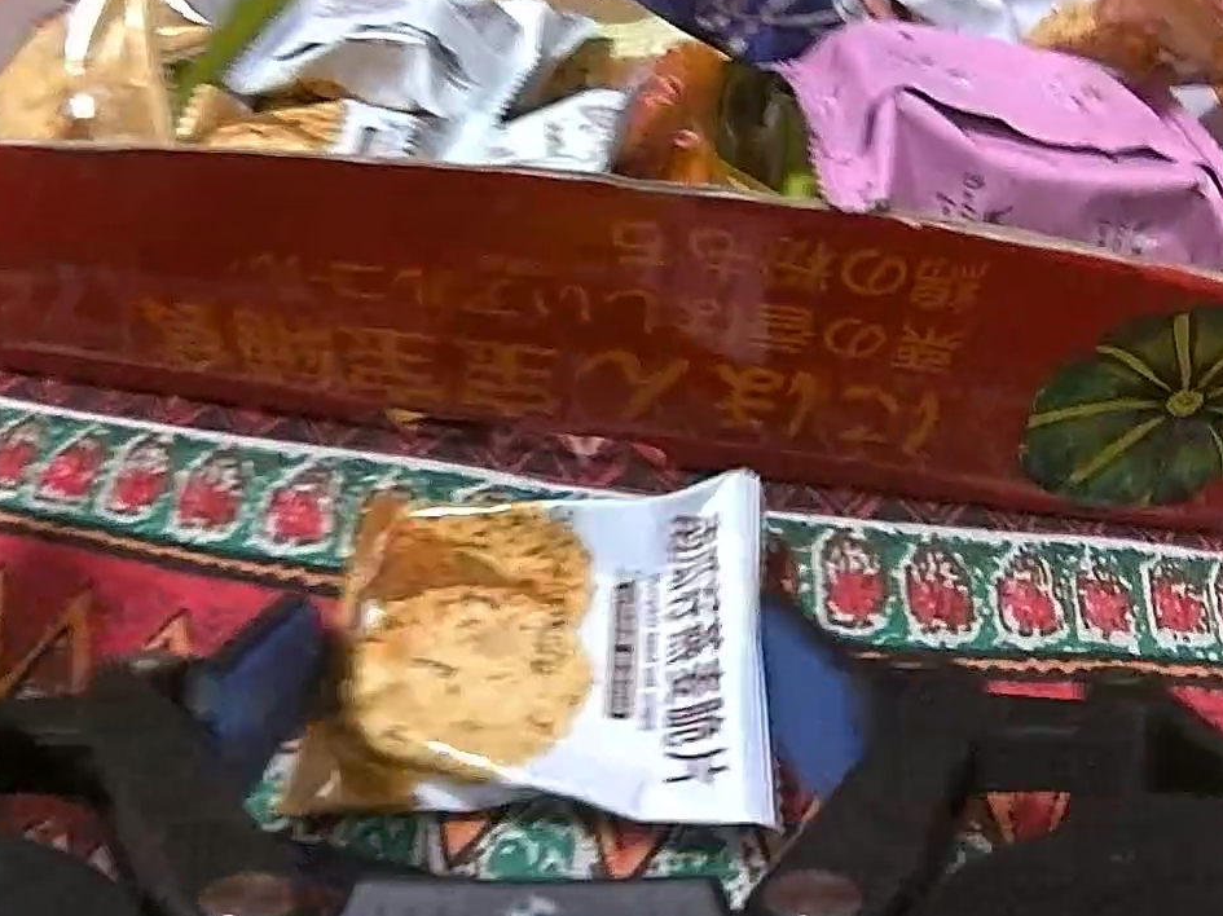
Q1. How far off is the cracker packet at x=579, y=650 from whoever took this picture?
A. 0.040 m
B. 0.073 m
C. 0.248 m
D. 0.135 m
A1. D.

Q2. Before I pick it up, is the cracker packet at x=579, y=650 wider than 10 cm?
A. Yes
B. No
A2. B.

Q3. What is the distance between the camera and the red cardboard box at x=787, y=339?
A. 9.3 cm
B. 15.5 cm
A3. B.

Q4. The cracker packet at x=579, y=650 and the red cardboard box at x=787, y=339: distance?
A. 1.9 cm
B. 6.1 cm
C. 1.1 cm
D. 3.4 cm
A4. B.

